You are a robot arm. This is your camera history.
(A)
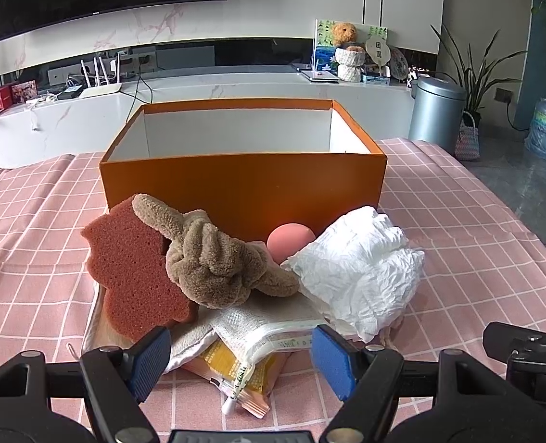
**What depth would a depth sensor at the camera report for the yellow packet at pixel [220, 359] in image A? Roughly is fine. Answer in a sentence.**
The distance between the lens and the yellow packet at pixel [220, 359] in image A is 10 inches.

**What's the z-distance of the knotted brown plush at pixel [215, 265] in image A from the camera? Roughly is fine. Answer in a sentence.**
The camera sees the knotted brown plush at pixel [215, 265] in image A at a depth of 9 inches.

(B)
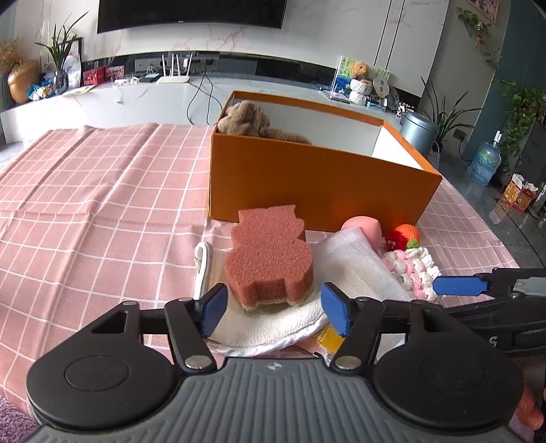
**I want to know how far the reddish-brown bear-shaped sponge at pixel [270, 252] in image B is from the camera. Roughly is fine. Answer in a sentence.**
From the lens, the reddish-brown bear-shaped sponge at pixel [270, 252] in image B is about 9 inches away.

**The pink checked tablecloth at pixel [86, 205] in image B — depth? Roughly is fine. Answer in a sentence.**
The depth at the pink checked tablecloth at pixel [86, 205] in image B is 11 inches.

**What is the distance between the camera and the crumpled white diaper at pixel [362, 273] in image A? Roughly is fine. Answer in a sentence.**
The crumpled white diaper at pixel [362, 273] in image A sits 11 inches from the camera.

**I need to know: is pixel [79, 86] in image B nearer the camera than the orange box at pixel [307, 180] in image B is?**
no

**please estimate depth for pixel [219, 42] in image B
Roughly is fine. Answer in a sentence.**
The depth at pixel [219, 42] in image B is 51 inches.

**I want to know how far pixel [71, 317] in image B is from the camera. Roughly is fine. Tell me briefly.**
Pixel [71, 317] in image B sits 7 inches from the camera.

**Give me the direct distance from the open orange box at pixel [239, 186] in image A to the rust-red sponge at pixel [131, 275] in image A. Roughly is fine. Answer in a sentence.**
Measured in 3D, the distance from the open orange box at pixel [239, 186] in image A to the rust-red sponge at pixel [131, 275] in image A is 6 inches.

